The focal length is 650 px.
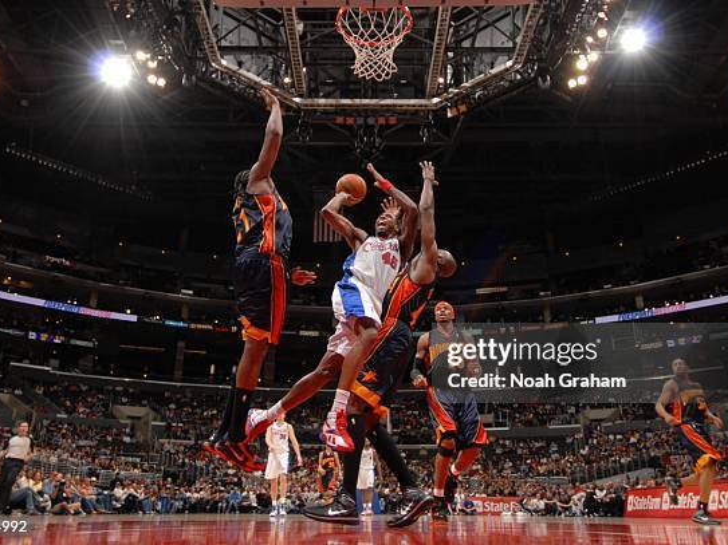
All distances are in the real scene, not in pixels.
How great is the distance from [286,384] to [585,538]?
29.5 metres

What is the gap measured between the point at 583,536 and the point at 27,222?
108 ft

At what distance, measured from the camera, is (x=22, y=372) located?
27893 mm

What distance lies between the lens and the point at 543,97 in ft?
61.7

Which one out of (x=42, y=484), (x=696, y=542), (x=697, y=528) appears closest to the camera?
(x=696, y=542)

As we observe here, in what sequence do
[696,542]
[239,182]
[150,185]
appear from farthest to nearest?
1. [150,185]
2. [239,182]
3. [696,542]

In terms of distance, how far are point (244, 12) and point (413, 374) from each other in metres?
11.6

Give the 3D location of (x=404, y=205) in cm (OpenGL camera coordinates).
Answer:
(28, 47, -455)

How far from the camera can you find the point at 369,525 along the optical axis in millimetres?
5680

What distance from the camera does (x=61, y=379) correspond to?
28920 mm

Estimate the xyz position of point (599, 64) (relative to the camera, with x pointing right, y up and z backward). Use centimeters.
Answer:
(600, 528, -1648)

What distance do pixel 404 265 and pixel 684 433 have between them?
200 inches

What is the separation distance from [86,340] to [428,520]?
27.6 metres

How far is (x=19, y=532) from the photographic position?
15.2 ft

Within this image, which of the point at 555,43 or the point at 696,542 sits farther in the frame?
the point at 555,43

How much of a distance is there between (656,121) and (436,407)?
62.4ft

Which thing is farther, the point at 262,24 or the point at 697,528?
the point at 262,24

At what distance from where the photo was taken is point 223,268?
3555cm

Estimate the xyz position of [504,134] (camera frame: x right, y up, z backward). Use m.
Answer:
(4.73, 4.65, -21.78)

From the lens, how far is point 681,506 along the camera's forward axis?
39.1ft

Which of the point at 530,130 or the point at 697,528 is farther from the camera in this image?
the point at 530,130

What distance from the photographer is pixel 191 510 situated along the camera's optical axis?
16849mm

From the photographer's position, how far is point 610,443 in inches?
962
